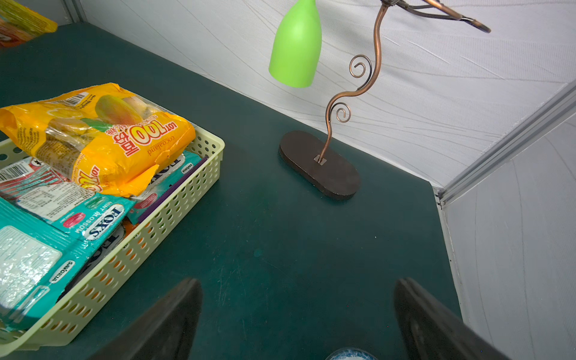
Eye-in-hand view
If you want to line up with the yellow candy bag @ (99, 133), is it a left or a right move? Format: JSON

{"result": "left"}

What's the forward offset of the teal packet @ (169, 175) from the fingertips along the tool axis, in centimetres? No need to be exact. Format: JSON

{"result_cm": 22}

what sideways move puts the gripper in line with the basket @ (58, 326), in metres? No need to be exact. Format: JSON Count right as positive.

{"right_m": -0.23}

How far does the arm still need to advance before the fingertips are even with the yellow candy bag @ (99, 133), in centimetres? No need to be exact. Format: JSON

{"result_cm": 18}

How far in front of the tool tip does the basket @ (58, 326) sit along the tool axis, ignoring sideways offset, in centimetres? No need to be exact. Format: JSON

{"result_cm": 5}

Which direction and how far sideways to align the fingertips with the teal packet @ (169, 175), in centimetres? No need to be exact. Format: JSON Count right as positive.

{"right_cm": -20}

